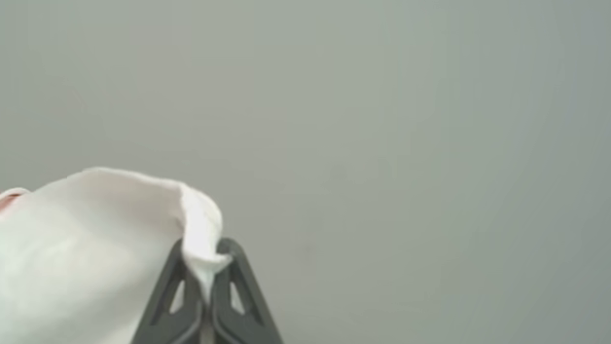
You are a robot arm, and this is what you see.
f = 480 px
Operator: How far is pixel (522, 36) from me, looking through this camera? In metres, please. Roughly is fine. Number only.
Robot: 0.42
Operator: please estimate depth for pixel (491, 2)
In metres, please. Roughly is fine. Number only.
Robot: 0.41
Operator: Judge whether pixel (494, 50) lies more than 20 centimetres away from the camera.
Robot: yes
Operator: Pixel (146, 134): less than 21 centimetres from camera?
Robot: no
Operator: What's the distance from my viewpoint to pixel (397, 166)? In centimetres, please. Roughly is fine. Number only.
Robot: 46
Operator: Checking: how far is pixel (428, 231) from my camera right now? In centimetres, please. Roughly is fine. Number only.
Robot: 48
